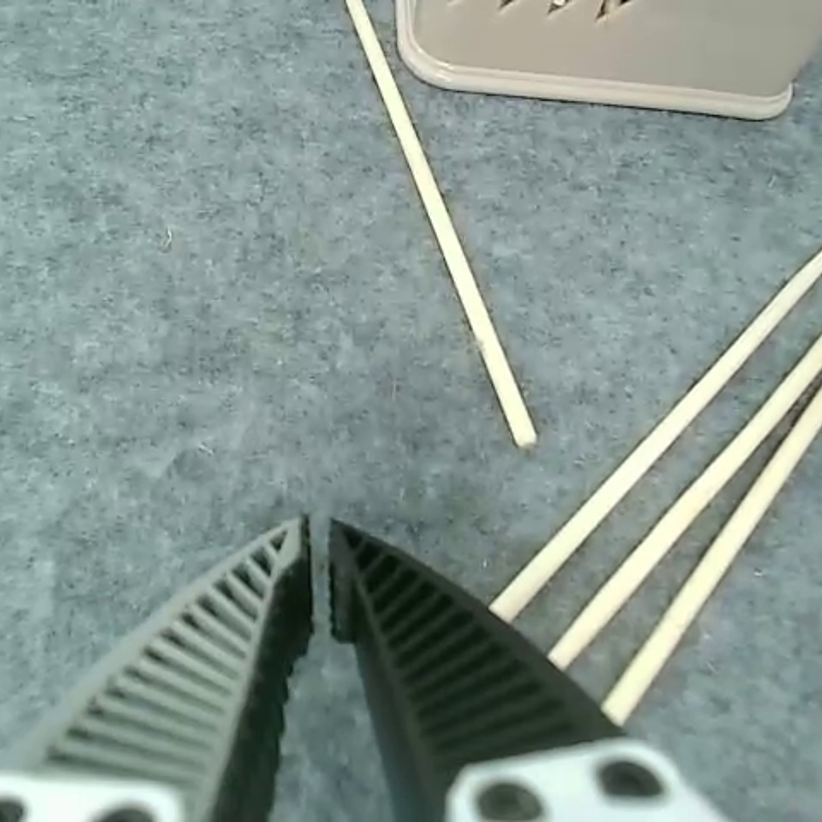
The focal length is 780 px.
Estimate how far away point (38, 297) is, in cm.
17.6
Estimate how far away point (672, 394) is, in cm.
18.3
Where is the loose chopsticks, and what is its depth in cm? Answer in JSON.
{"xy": [721, 464], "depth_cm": 17.9}
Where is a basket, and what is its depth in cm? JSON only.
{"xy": [600, 60], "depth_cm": 21.3}
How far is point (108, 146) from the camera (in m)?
0.196
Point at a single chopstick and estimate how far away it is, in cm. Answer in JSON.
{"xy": [442, 221], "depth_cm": 19.6}
